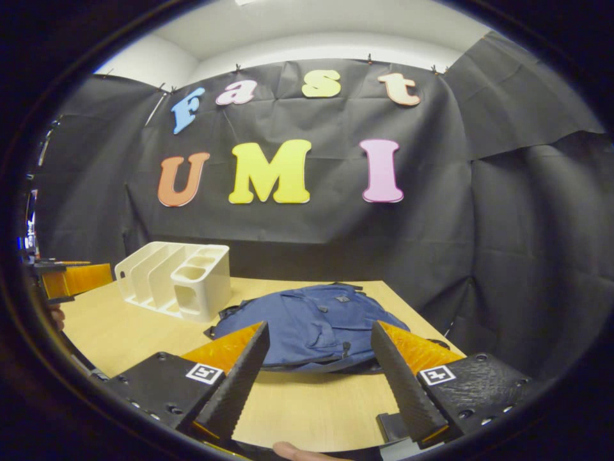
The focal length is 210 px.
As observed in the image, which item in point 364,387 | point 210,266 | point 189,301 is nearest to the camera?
point 364,387

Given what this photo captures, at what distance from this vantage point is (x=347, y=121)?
2.792ft

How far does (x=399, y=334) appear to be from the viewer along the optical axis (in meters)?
0.109

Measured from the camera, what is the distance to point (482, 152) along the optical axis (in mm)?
584

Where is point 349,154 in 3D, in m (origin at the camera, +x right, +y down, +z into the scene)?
(0.177, -0.374, 0.844)

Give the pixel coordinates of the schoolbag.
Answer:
(313, 324)

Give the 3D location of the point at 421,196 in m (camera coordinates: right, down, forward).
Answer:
(0.476, -0.175, 0.788)

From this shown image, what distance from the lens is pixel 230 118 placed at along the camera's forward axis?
88.2 centimetres

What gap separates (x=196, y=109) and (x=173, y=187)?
1.767ft

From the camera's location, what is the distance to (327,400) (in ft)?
0.782

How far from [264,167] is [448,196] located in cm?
80.2

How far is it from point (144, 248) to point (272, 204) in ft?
1.850

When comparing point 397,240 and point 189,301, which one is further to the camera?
point 397,240

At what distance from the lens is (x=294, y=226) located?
33.90 inches

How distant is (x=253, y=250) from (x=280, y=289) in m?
0.220

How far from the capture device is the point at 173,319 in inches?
18.33

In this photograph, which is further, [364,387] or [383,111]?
[383,111]

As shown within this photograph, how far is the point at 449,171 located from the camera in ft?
2.383
